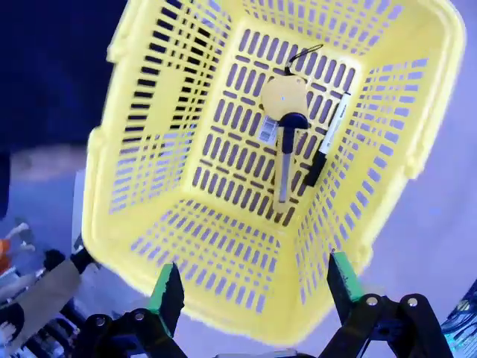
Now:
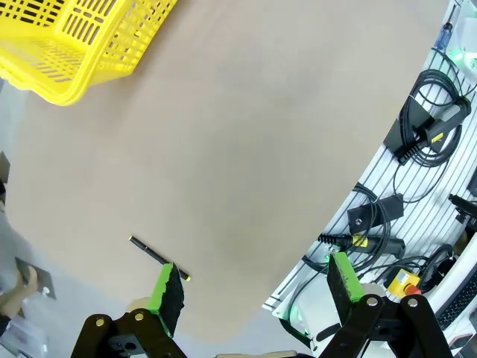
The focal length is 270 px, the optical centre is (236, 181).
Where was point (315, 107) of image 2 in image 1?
[441, 244]
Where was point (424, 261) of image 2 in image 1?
out of view
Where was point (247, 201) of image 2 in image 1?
hidden
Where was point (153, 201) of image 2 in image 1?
[308, 337]
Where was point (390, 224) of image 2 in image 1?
out of view
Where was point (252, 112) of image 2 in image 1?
[392, 263]
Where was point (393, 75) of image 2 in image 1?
out of view
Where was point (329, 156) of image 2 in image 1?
[450, 276]
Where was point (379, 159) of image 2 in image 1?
out of view
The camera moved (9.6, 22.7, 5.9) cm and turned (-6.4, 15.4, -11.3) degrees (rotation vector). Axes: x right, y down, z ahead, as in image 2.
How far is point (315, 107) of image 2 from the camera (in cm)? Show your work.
In image 1: (441, 244)
Lens distortion: too large to triangulate
Depth ≈ 37.8 cm
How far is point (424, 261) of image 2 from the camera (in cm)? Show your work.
In image 1: out of view, so can't triangulate
Depth ≈ 63.9 cm
